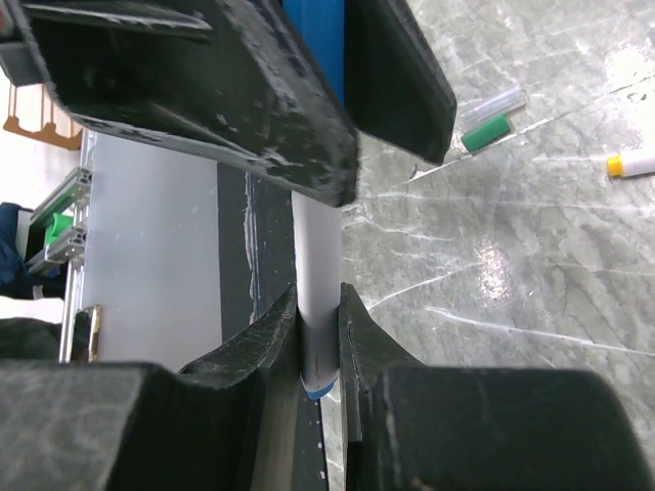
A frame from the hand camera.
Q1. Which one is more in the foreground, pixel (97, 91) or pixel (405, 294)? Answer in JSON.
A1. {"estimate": "pixel (97, 91)"}

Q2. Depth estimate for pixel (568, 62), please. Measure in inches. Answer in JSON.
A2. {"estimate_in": 10}

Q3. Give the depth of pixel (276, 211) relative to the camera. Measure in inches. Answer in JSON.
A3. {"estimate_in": 15}

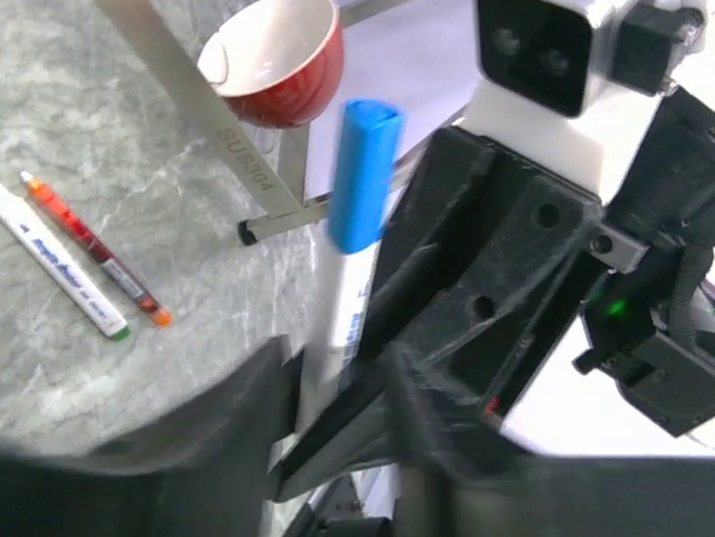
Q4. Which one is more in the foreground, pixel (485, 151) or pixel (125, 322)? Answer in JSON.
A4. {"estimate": "pixel (485, 151)"}

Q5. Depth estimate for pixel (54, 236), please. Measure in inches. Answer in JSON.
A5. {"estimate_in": 11}

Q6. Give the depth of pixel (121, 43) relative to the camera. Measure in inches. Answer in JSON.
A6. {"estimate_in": 15}

